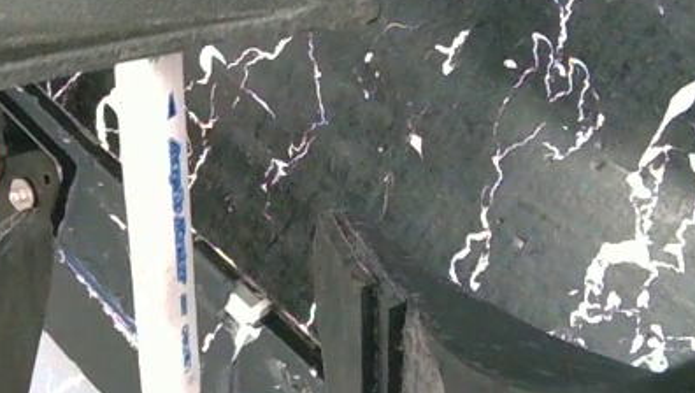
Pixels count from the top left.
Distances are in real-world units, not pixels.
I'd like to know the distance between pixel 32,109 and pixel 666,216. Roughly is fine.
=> roughly 30 centimeters
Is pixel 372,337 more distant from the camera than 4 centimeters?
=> yes
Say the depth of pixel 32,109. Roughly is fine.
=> The camera is 39 centimeters from pixel 32,109.
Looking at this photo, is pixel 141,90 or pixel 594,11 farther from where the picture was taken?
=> Pixel 594,11 is the farther one.
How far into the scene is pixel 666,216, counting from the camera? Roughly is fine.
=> It's about 24 centimeters away.
